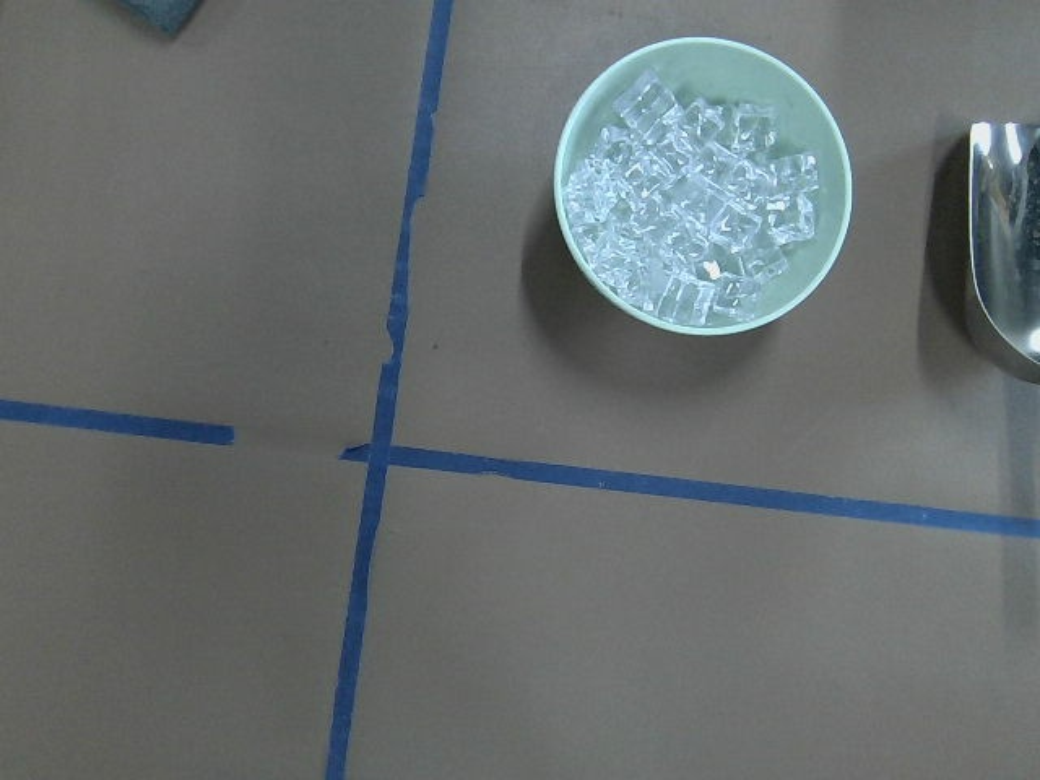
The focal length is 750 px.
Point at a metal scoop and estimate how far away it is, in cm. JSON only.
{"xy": [1008, 244], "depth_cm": 37.9}
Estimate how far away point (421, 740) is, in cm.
36.9
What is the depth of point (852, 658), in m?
0.38
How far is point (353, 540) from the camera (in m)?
0.37
